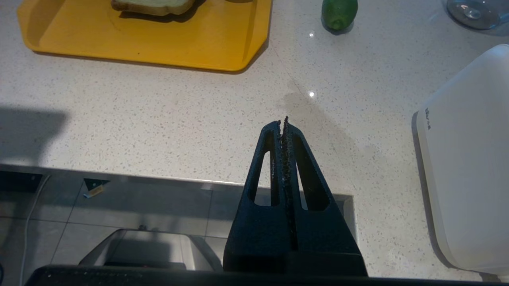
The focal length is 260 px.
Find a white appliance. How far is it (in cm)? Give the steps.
Pixel: (463, 114)
Edges: (462, 70), (462, 268)
Size in the image = 268 - 70 = 198 px
Physical size ≈ 23.2 cm
Distance = focal length * physical size / size in the image = 260 * 23.2 / 198 = 30.5 cm
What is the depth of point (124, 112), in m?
0.386
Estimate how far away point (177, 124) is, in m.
0.381
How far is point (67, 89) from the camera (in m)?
0.400
